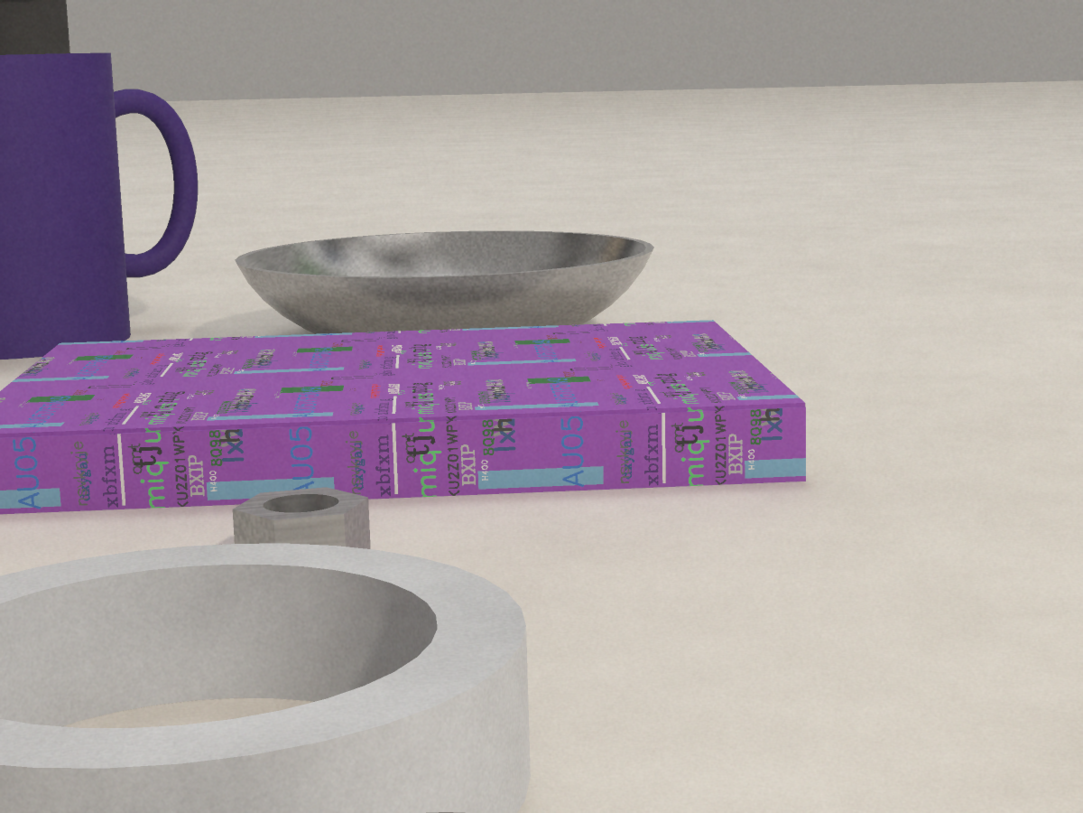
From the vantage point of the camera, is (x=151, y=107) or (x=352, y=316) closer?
(x=352, y=316)

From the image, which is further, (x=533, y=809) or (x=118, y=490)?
(x=118, y=490)

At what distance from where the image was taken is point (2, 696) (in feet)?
0.95

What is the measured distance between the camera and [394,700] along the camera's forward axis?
24.1cm

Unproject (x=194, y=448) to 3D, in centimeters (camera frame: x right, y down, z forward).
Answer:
(-8.6, 1.0, 44.5)

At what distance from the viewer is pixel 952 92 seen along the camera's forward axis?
3880 mm

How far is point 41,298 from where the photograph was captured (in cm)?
68.0

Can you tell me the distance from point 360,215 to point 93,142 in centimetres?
57.0

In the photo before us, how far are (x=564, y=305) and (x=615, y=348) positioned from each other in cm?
9.5

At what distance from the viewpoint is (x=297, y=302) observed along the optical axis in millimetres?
638

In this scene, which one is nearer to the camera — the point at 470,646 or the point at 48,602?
the point at 470,646

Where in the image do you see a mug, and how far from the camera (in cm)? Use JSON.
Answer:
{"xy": [74, 201], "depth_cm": 68.4}

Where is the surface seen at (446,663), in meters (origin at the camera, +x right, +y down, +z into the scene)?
(-0.013, 0.036, 0.255)

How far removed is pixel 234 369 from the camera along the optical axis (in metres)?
0.52

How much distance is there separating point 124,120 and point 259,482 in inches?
123.86

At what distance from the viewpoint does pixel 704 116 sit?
2.88 meters

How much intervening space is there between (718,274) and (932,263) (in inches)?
4.37

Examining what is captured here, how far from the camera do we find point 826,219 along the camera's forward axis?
1.14 metres
